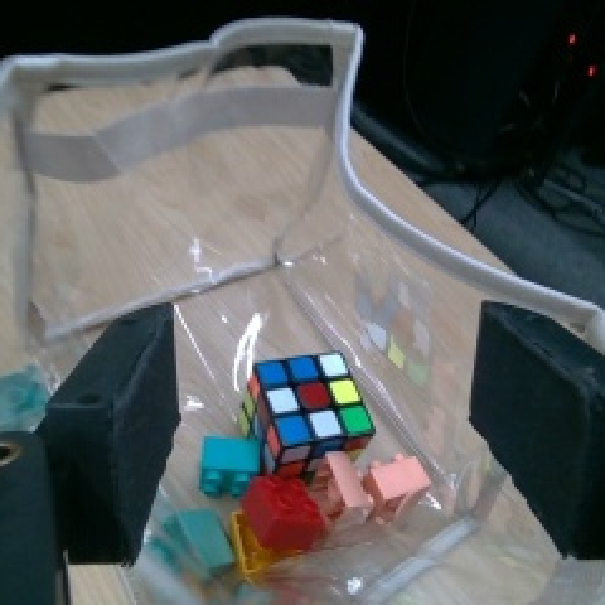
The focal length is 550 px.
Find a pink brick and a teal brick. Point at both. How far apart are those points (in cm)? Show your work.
Pink brick: at (376, 485), depth ≈ 30.3 cm
Teal brick: at (233, 462), depth ≈ 29.9 cm
Offset across the image ≈ 8.0 cm
Depth offset = 30.3 - 29.9 = 0.4 cm
Straight-line distance = √(offset across the image² + depth offset²) = √(8.0² + 0.4²) = 8.0 cm
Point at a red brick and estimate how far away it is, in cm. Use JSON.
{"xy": [281, 512], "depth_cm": 27.1}
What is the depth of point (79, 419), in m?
0.068
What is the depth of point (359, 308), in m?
0.433
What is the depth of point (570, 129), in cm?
147.4
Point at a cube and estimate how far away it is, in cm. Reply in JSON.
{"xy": [308, 409], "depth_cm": 30.0}
